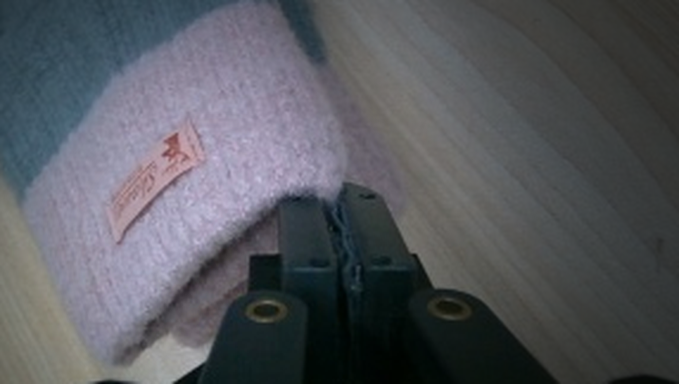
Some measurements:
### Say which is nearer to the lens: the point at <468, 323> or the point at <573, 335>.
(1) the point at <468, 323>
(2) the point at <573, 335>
(1)

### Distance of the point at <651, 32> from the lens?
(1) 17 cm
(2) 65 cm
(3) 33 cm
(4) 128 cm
(1)

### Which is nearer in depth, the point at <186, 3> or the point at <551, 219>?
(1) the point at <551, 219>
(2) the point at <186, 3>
(2)

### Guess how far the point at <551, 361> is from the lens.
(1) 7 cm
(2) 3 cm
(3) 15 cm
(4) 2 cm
(3)

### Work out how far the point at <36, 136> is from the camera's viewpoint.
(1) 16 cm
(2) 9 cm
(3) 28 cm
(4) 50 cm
(1)

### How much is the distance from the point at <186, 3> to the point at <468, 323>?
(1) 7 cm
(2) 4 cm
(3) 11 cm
(3)

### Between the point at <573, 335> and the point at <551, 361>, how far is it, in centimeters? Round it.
1 cm

